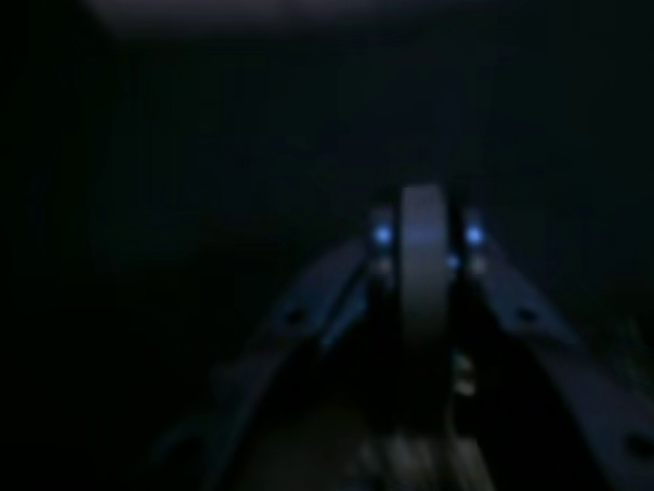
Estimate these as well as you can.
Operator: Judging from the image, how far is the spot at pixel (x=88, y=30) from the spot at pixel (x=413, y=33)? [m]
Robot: Roughly 0.093 m.
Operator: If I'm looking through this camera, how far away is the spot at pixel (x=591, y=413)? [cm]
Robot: Roughly 6.3 cm.
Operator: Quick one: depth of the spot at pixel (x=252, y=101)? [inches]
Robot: Roughly 6.4 in.
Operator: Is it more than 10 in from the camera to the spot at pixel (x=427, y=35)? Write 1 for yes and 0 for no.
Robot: 0
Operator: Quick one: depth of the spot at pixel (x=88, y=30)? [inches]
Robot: Roughly 7.0 in.
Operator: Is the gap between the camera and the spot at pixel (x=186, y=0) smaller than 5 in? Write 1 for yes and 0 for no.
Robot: 0
